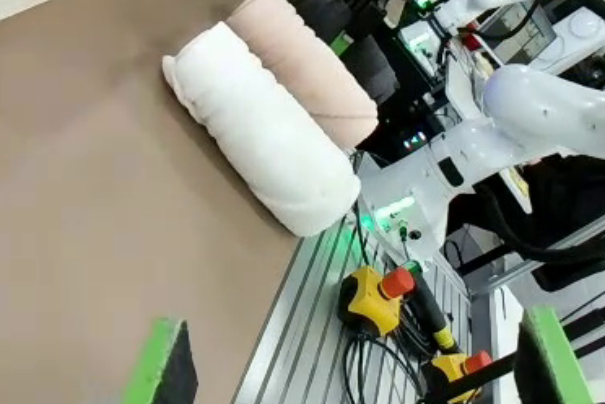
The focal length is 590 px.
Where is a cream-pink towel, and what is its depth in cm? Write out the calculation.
Pixel: (303, 64)
Edges: (246, 0), (366, 135)
Apparent size = sqrt((366 - 246)^2 + (135 - 0)^2) = 181 px
Real size ≈ 21.0 cm
Depth = focal length * real size / apparent size = 590 * 21.0 / 181 = 68.5 cm
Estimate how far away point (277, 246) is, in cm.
52.5
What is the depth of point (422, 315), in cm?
95.2
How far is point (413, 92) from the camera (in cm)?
202.8
